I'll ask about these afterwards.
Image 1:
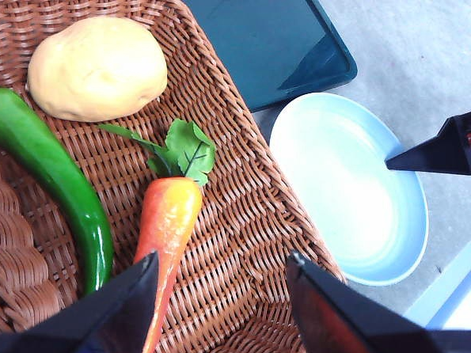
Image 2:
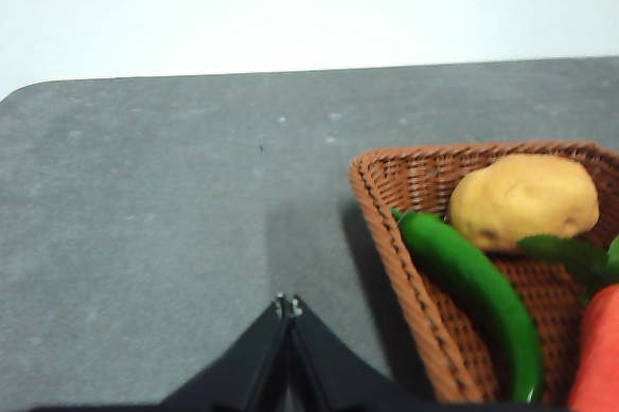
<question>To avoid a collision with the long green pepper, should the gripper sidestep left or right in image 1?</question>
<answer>right</answer>
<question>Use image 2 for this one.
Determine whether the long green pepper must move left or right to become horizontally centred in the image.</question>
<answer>left</answer>
